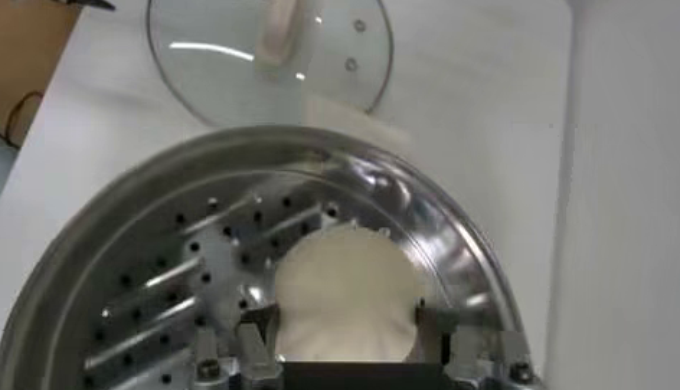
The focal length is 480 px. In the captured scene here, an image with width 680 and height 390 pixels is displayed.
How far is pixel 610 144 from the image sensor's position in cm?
57.4

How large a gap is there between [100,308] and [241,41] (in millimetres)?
355

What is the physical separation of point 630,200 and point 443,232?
0.315 meters

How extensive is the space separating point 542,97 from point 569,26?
0.445ft

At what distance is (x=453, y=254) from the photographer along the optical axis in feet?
1.068

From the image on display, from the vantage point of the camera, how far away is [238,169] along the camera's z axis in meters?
0.333

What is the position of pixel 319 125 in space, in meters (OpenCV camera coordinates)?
(-0.024, -0.078, 0.543)

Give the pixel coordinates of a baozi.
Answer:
(343, 297)

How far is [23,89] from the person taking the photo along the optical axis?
1.216m

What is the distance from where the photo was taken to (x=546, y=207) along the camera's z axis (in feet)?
2.005

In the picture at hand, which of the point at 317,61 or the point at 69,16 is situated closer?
the point at 317,61

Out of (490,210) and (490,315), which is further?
(490,210)

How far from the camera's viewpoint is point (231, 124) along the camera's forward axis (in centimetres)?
51.5

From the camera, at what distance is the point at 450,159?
0.588 m

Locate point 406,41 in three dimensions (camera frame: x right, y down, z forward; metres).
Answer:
(0.085, -0.196, 0.616)

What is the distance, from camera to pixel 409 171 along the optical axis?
0.310 metres

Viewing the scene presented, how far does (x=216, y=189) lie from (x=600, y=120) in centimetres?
49.5

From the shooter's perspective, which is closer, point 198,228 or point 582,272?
point 198,228
